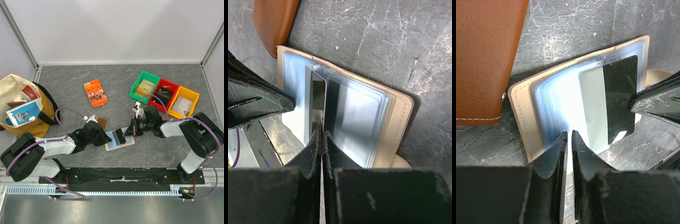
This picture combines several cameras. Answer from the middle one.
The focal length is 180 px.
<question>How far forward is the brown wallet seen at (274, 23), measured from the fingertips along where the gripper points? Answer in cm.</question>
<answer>Approximately 11.6cm.</answer>
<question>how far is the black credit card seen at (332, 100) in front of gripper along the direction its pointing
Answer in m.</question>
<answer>Approximately 0.025m.</answer>
